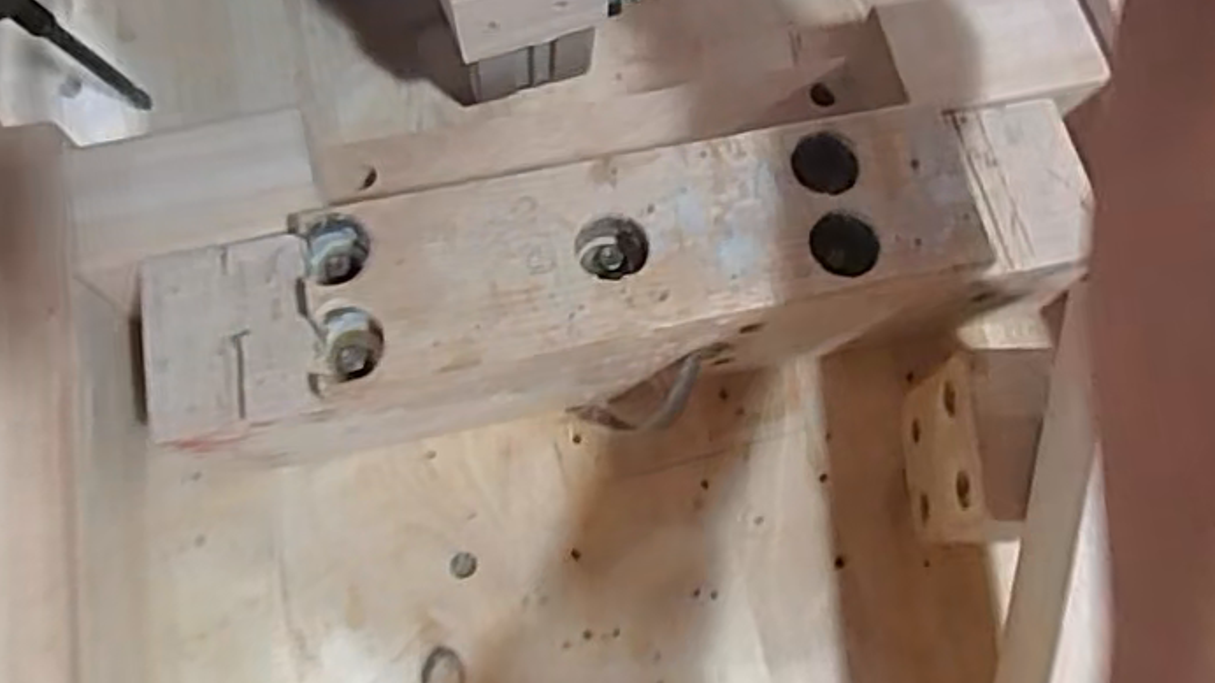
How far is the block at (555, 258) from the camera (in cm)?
36.3
